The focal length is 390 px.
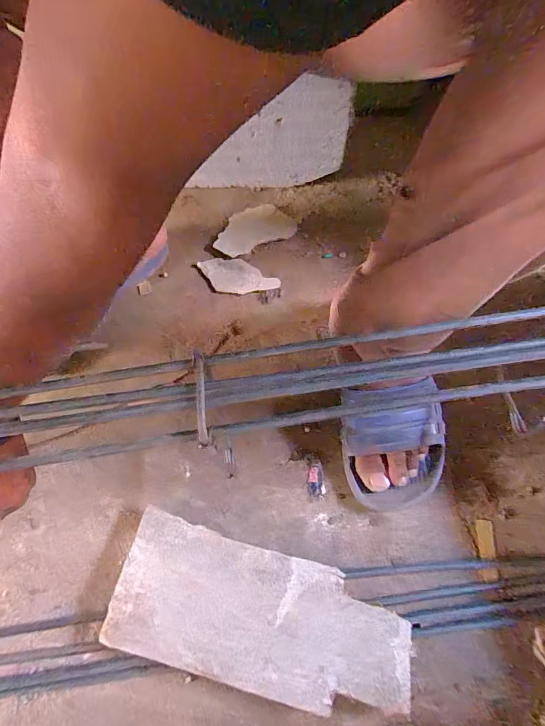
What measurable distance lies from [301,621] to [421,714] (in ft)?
0.426

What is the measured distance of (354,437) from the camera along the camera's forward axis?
0.396 m

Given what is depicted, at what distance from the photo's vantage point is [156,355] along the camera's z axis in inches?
19.04

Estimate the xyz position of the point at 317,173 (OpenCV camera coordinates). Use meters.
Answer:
(0.070, -0.295, 0.609)

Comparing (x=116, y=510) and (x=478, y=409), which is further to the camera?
(x=478, y=409)

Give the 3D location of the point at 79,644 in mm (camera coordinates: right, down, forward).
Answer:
(-179, 260, 348)

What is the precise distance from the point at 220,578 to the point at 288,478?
118 millimetres

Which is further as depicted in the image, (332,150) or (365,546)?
(332,150)

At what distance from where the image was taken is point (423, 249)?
27.2cm

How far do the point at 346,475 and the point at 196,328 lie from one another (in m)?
0.262

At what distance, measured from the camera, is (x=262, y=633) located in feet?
1.081

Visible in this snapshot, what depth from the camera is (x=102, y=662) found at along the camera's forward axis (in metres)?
0.342

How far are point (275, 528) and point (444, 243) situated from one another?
303 mm

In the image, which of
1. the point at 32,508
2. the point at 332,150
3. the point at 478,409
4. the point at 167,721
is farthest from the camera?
the point at 332,150

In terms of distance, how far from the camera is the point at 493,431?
477 millimetres

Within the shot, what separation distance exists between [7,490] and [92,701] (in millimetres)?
200

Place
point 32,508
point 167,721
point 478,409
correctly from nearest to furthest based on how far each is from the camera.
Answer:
point 167,721, point 32,508, point 478,409

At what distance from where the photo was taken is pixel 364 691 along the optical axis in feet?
1.014

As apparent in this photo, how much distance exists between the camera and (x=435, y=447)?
0.405 m

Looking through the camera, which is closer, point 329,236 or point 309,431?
point 309,431

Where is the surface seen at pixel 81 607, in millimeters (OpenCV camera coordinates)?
(-183, 235, 363)

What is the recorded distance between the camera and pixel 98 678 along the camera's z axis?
1.106 ft

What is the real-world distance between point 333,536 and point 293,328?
25.1 cm
